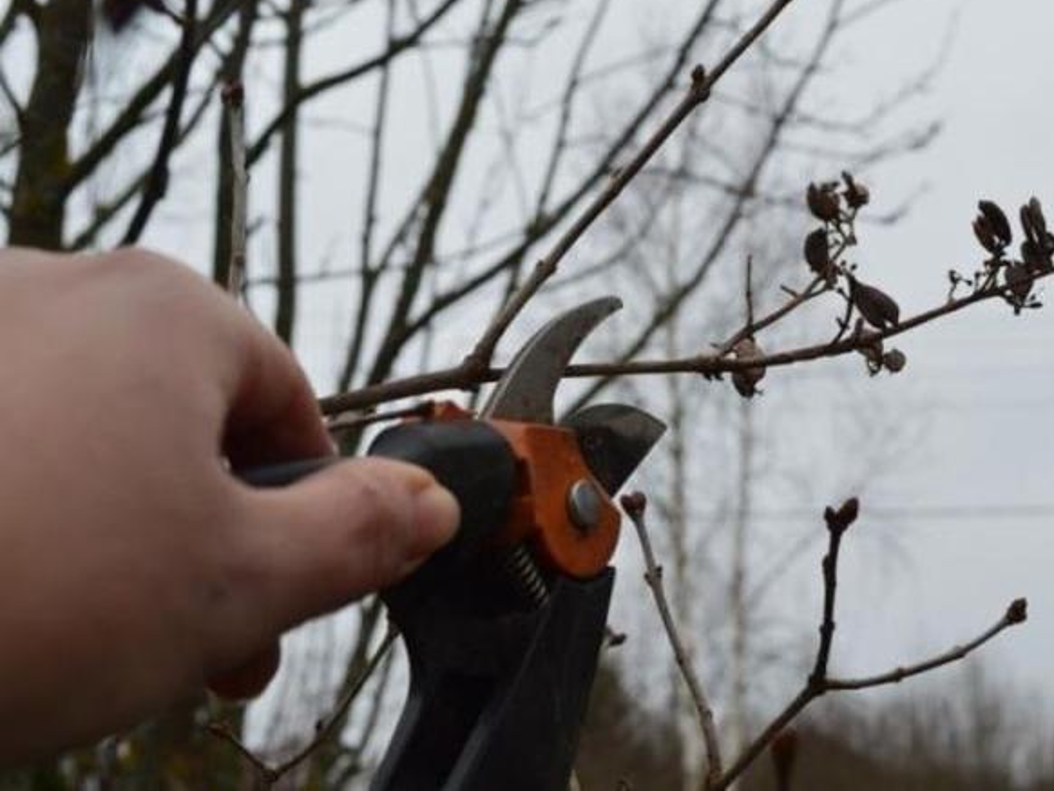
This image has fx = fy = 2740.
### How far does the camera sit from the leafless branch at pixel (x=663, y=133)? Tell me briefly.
The leafless branch at pixel (x=663, y=133) sits about 68 cm away.

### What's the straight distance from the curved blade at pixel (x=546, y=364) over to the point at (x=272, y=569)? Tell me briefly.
Roughly 18 cm in a straight line.

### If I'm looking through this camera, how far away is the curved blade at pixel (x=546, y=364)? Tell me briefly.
That's 61 cm.

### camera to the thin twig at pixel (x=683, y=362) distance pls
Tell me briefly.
I'd estimate 69 cm.

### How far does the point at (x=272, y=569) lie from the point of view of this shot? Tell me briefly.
Looks like 43 cm.

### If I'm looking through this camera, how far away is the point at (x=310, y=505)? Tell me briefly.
Close to 44 cm.

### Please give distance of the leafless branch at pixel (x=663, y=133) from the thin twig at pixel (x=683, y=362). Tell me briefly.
Estimated: 6 cm.

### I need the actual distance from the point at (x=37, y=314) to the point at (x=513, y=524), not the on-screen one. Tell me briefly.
~15 cm

